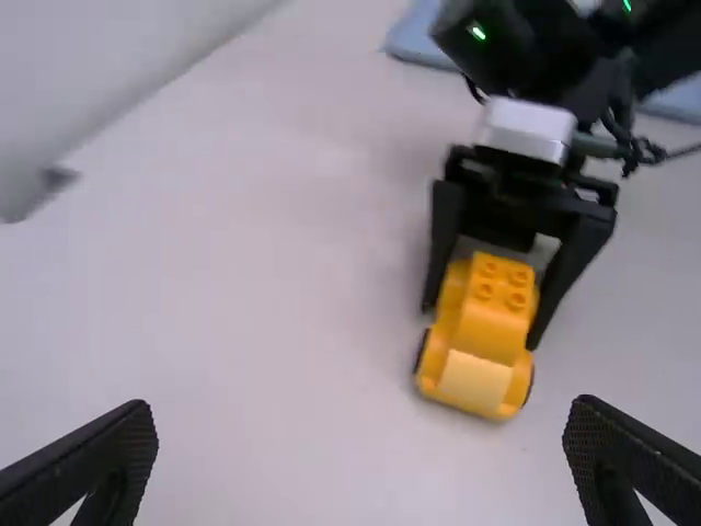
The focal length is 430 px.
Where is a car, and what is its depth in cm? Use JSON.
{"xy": [490, 308], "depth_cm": 21.8}
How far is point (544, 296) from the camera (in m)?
0.242
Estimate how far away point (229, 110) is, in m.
0.432
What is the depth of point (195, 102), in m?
0.438
